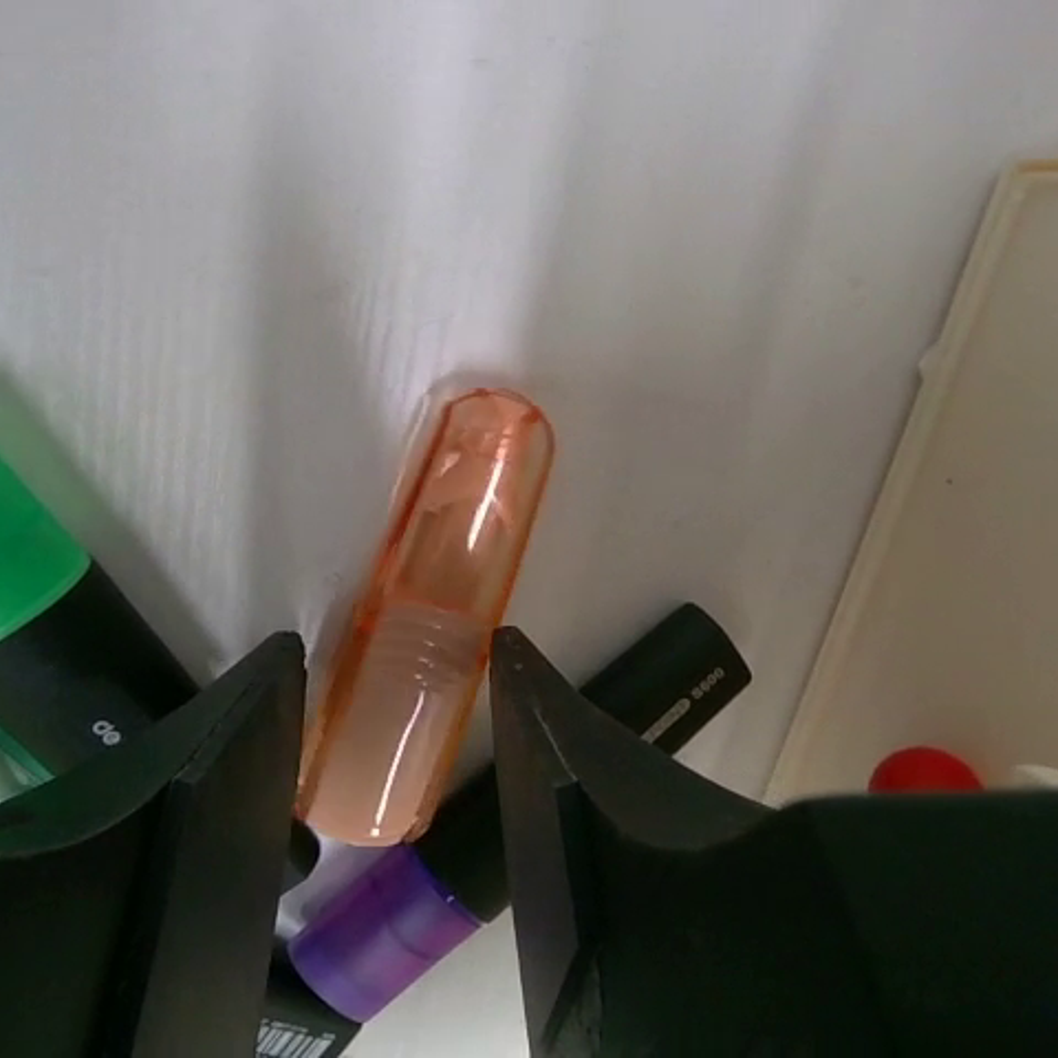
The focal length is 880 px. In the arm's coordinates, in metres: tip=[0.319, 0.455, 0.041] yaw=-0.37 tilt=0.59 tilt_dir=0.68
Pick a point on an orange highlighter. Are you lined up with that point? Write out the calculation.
Orange highlighter: at (411, 655)
Going straight down, the gripper lands at: (397, 647)
Offset right in the picture ~ 0.002 m
Offset up in the picture ~ 0.000 m
Picture right, in the arm's axes = (cos(yaw), sin(yaw)) = (cos(-0.37), sin(-0.37)) = (0.932, -0.362)
Picture up, in the arm's axes = (-sin(yaw), cos(yaw)) = (0.362, 0.932)
Move = offset right * picture right + offset up * picture up = 0.002 * (0.932, -0.362) + 0.000 * (0.362, 0.932) = (0.002, -0.001) m
New position = tip + move = (0.319, 0.455) + (0.002, -0.001) = (0.321, 0.454) m
Distance to move = sqrt(0.002**2 + (-0.001)**2) = 0.002 m
Lined up (within 0.02 m)? 0.002 < 0.02, so yes
